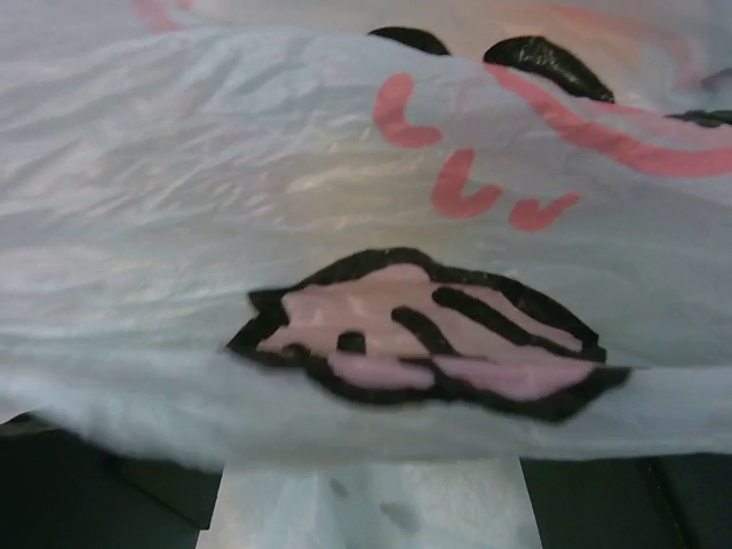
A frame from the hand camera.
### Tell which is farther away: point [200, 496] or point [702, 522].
Point [200, 496]

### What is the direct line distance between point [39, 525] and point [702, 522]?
9.0 cm

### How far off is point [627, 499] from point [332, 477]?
16.2 cm

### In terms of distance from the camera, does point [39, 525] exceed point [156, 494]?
No

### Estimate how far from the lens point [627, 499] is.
7.3 cm

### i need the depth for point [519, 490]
17.4 cm

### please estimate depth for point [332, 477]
21.1 cm

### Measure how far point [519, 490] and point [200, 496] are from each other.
12.2 cm

